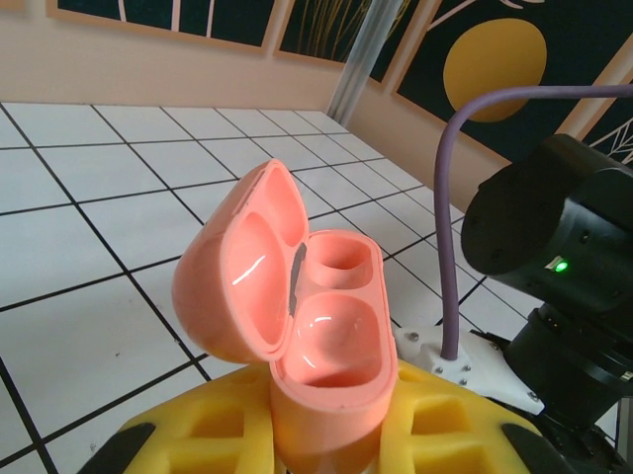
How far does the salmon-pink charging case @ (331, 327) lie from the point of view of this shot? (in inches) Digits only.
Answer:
3.0
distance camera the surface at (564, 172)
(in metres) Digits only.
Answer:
0.158
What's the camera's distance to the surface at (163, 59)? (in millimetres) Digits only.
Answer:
551
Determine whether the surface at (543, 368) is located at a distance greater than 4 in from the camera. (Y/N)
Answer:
Y
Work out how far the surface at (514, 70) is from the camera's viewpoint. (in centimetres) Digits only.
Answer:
68.7
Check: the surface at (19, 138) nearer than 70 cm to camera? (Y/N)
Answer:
Y
